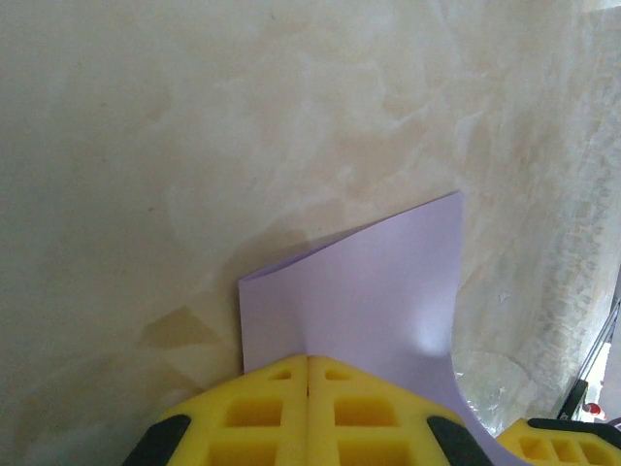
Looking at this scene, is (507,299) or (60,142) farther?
(507,299)

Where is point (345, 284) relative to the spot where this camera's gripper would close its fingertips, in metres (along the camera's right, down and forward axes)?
(0.010, -0.022, 0.004)

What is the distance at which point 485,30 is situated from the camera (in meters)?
0.12

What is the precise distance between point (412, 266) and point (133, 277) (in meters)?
0.09

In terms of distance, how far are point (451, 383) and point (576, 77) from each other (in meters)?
0.18

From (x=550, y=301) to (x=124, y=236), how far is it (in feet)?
0.96

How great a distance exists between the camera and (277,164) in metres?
0.08

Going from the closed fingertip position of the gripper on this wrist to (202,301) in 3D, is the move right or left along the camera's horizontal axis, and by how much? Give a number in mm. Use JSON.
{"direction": "left", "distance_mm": 20}

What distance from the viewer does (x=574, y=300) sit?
33.2cm

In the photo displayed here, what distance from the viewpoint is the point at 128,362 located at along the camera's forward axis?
6.4 cm

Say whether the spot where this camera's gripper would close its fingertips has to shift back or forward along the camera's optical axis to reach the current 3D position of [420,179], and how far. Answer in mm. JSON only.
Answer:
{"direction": "forward", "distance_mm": 21}

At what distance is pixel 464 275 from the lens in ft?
0.50

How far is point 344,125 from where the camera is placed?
88 millimetres

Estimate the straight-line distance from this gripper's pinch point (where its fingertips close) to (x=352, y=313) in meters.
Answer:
0.02

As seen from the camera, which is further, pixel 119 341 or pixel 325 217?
pixel 325 217

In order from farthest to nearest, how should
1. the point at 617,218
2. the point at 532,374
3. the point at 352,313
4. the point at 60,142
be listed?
the point at 617,218
the point at 532,374
the point at 352,313
the point at 60,142

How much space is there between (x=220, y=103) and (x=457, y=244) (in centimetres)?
10.6

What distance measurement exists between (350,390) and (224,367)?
2.6cm

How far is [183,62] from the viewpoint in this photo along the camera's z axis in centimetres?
6.0

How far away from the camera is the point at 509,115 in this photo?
6.02 inches

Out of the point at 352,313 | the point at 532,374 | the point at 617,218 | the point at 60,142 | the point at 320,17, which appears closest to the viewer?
the point at 60,142

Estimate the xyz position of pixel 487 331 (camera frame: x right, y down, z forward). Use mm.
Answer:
(90, 47, 186)

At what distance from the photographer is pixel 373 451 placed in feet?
0.20

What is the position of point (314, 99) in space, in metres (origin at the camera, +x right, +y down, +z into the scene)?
(0.002, -0.029, 0.080)

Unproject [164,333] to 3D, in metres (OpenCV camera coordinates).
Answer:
(-0.025, 0.017, 0.067)

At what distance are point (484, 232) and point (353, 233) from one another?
87mm
